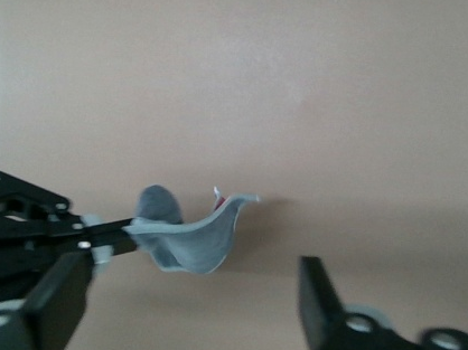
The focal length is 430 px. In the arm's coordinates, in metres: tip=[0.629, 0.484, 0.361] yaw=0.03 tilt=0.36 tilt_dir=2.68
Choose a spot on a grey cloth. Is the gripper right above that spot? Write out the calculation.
Grey cloth: at (197, 246)
Where the gripper would land: (311, 178)
Gap right in the image ~ -0.088 m
Gap up in the image ~ -0.049 m
Image right, in the arm's axes = (cos(yaw), sin(yaw)) = (cos(0.03), sin(0.03)) = (1.000, 0.030)
Image up, in the arm's axes = (-sin(yaw), cos(yaw)) = (-0.030, 1.000)
Move = gap right * image right + gap up * image up = -0.088 * (1.000, 0.030) + (-0.049) * (-0.030, 1.000) = (-0.087, -0.052) m
Goal = tip + move = (0.629, 0.484) + (-0.087, -0.052) = (0.542, 0.432) m
Distance to move = sqrt((-0.087)**2 + (-0.052)**2) = 0.101 m
Lined up (within 0.02 m)? 0.101 >= 0.02, so no
